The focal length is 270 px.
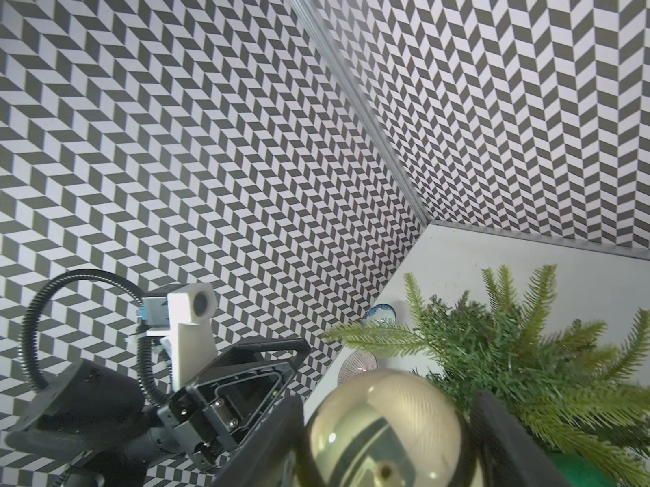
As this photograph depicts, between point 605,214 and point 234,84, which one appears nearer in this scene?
point 605,214

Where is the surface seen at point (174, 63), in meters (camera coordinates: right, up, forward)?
(-0.268, 0.305, 0.546)

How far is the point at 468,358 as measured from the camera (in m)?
0.20

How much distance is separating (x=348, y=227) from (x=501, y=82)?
48.8 cm

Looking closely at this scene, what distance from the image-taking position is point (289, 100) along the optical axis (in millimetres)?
655

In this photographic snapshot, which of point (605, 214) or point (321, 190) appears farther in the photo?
point (321, 190)

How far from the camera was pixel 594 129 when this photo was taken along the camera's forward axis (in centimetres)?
36.1

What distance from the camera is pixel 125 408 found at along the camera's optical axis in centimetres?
28.2

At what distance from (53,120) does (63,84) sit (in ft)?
0.18

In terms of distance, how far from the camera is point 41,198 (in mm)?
505

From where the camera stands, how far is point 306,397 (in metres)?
0.80

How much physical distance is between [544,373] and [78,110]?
27.35 inches

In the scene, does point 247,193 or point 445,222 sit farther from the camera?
point 445,222

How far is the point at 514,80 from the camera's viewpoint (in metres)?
0.41

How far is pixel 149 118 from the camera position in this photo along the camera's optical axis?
0.55 meters

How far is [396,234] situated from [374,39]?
509 millimetres

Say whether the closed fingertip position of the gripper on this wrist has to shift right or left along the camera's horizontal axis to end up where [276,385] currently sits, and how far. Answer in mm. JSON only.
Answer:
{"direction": "left", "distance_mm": 59}

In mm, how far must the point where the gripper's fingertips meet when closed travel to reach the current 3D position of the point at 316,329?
752

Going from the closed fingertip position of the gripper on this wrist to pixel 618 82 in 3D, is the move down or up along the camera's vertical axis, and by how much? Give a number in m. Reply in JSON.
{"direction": "up", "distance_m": 0.248}

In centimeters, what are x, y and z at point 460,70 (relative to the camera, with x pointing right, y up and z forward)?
(24.4, 28.8, 46.4)

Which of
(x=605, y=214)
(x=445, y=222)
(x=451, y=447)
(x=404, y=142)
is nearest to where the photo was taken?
(x=451, y=447)

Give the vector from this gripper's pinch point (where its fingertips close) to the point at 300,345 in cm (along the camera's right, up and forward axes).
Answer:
(-4.1, -4.3, 18.8)

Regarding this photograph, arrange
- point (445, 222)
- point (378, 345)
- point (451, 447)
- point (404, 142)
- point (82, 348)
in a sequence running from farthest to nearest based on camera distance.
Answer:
1. point (445, 222)
2. point (404, 142)
3. point (82, 348)
4. point (378, 345)
5. point (451, 447)

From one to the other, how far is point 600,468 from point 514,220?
22.62 inches

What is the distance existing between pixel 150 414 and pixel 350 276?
62.0 cm

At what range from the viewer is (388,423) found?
6.7 cm

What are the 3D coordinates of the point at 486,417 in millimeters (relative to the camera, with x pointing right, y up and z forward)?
(42, -42, 64)
